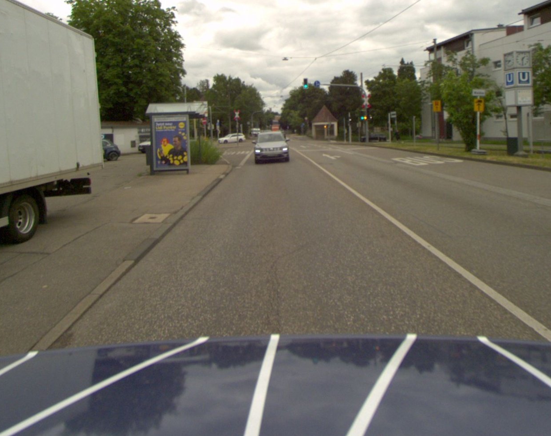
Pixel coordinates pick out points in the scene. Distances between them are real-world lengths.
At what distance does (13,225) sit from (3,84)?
1.98 meters

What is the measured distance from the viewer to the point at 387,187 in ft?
39.5

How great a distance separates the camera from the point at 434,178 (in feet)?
45.6

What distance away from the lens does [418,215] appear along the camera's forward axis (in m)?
8.14

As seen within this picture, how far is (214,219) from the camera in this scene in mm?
8259

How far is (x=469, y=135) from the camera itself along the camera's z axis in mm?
19994

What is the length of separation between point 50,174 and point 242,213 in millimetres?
3797

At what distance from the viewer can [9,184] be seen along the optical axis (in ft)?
17.3

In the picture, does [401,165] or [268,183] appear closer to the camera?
[268,183]

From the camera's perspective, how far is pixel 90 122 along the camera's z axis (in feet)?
24.2

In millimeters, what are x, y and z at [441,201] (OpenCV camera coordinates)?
(3887, -430, 9625)

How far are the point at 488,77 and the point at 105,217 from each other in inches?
1573

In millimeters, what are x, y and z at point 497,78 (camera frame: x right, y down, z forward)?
(20865, -12944, 35999)

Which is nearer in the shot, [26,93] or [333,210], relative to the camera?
[26,93]

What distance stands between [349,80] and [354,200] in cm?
6438

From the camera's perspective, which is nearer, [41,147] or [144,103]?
[41,147]

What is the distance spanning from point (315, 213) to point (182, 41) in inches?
1515

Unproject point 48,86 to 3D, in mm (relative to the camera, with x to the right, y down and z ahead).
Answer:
(-3525, -2023, 5972)

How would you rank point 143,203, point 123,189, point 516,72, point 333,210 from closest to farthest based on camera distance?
point 333,210
point 143,203
point 123,189
point 516,72

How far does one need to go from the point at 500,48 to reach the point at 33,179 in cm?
4077

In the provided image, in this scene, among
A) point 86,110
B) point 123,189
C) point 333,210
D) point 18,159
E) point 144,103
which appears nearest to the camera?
point 18,159

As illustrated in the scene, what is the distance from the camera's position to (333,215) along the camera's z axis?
828 centimetres

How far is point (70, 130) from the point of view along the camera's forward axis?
6.73 metres
